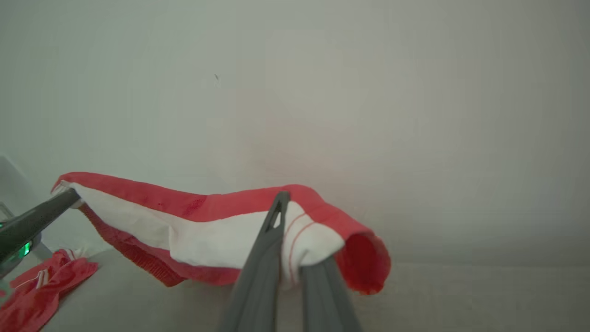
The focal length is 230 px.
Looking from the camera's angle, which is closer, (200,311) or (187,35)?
(200,311)

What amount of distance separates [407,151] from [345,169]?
95mm

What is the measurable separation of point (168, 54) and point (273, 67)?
0.190m

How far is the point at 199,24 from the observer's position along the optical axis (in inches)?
13.25

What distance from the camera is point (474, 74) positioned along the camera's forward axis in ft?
0.802

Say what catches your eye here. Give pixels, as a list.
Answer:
- garment [194,235]

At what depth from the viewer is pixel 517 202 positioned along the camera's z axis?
28.4 cm

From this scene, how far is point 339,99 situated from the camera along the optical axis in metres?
0.316

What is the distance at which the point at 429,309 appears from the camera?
189 millimetres

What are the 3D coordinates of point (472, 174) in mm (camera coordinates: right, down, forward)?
(235, -12, 292)

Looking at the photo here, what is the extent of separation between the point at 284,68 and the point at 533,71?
28.6 cm

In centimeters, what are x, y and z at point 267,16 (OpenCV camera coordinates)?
(-3.7, -22.6, 30.2)

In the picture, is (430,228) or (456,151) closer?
(456,151)

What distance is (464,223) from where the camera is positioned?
333 mm

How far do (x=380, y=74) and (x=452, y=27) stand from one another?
0.085 meters

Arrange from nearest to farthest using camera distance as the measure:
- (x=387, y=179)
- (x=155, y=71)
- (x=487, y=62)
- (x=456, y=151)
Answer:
(x=487, y=62)
(x=456, y=151)
(x=387, y=179)
(x=155, y=71)

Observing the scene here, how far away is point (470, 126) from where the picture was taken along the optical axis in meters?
0.270

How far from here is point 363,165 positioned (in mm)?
349
